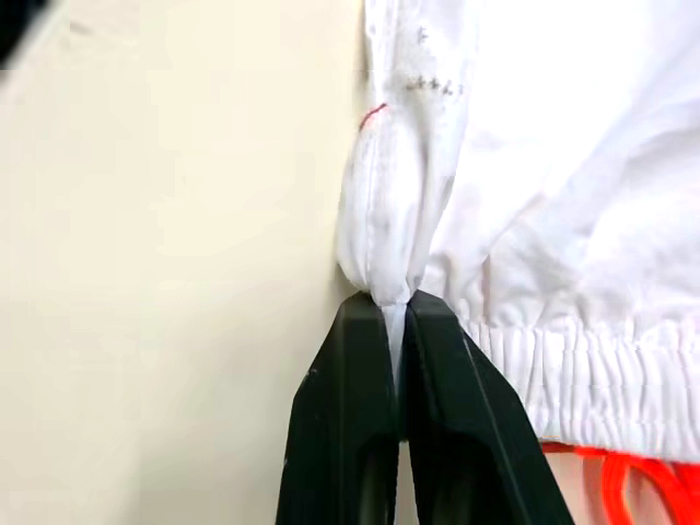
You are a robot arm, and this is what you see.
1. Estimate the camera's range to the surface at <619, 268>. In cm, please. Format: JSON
{"answer_cm": 10}
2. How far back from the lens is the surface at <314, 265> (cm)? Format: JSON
{"answer_cm": 10}
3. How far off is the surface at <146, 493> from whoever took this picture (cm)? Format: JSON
{"answer_cm": 9}
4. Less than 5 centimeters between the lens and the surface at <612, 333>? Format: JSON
{"answer": false}
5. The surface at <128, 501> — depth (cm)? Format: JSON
{"answer_cm": 9}
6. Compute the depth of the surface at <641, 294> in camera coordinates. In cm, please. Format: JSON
{"answer_cm": 10}
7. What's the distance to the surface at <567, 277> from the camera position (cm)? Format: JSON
{"answer_cm": 10}
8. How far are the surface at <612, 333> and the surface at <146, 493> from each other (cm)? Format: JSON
{"answer_cm": 11}
